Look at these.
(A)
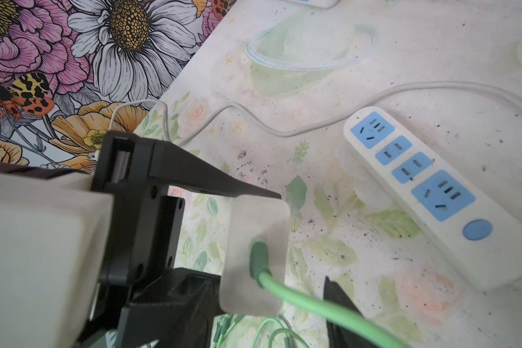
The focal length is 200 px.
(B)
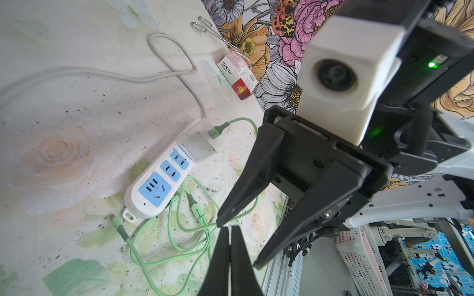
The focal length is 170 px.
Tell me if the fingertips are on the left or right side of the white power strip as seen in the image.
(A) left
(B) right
(B)
